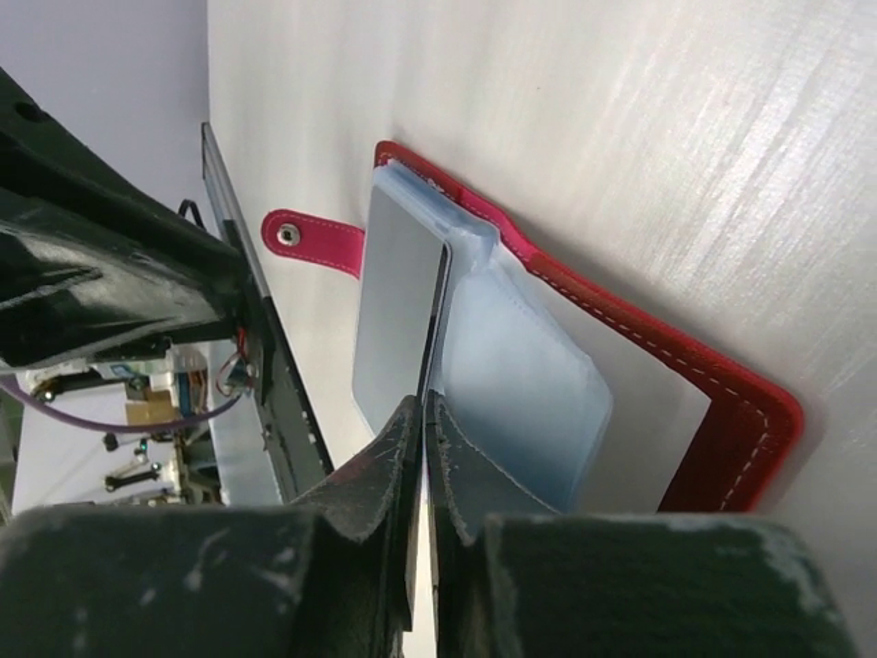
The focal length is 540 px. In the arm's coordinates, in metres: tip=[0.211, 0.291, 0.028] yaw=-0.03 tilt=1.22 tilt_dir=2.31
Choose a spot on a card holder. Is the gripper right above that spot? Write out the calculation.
Card holder: pixel (726, 425)
Going straight down, the gripper lands at: (477, 399)
Gap right in the image ≈ 0.079 m
Gap up in the image ≈ 0.014 m (measured in the arm's xy plane; from this camera angle, the point appears below the landing spot)
Image right, in the arm's axes = (cos(yaw), sin(yaw)) = (cos(-0.03), sin(-0.03)) = (1.000, -0.030)
Image up, in the arm's axes = (-sin(yaw), cos(yaw)) = (0.030, 1.000)
Move = gap right × image right + gap up × image up = 0.079 × (1.000, -0.030) + 0.014 × (0.030, 1.000) = (0.079, 0.012) m
New position = tip + move = (0.211, 0.291) + (0.079, 0.012) = (0.290, 0.303) m
Distance to move = √(0.079² + 0.012²) = 0.080 m
Lined up (within 0.02 m)? 0.080 ≥ 0.02, so no
